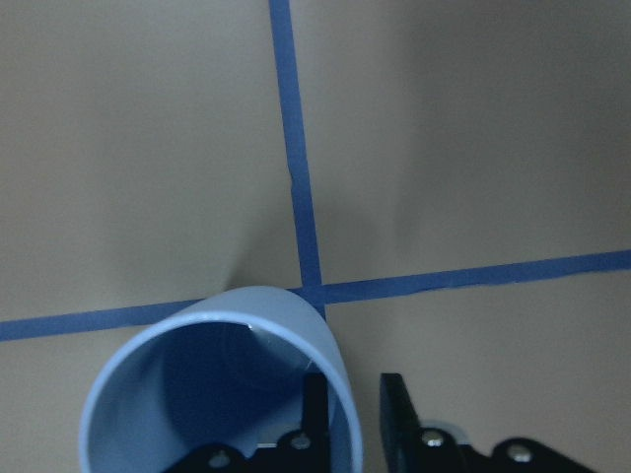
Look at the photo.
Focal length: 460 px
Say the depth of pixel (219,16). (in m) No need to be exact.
About 0.22 m
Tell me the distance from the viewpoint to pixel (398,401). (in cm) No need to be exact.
About 14 cm
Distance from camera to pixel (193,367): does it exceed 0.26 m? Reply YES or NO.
NO
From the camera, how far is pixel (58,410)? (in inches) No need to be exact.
About 9 in
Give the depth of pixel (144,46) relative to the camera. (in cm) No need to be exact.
About 22 cm
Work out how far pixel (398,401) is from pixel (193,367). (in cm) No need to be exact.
About 10 cm
